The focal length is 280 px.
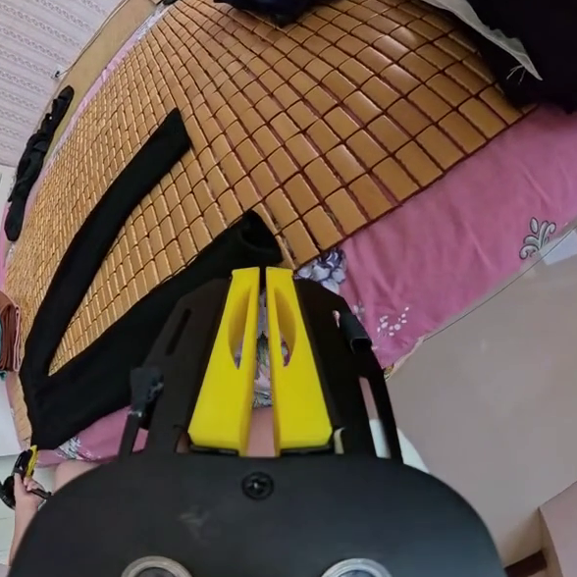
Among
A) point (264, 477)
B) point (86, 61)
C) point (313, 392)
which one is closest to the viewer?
point (264, 477)

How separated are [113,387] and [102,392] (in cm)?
3.5

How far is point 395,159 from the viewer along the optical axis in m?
0.200

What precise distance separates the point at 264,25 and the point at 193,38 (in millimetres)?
176

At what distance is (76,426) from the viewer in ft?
1.267

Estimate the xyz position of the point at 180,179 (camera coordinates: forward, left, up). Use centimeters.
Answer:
(31.3, 13.6, 13.8)

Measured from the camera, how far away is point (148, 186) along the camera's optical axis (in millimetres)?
337

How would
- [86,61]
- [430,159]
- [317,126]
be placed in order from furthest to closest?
[86,61], [317,126], [430,159]

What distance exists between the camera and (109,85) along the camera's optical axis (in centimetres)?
51.3

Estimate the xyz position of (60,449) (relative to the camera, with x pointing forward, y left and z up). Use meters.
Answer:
(0.477, 0.561, -0.426)

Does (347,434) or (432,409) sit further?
(432,409)

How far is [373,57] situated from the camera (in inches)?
8.10

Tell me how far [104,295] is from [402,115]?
1.508ft

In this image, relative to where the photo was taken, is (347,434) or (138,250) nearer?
(347,434)

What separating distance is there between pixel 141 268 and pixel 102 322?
5.40 inches

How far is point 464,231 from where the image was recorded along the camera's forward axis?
0.590 ft

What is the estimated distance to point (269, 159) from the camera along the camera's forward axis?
0.253 m

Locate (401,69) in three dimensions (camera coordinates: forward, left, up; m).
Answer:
(0.194, -0.111, 0.198)

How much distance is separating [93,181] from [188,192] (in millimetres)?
342

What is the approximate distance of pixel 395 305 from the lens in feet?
0.678

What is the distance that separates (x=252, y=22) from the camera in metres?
0.291

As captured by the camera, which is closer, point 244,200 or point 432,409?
point 244,200

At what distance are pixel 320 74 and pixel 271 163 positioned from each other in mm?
113
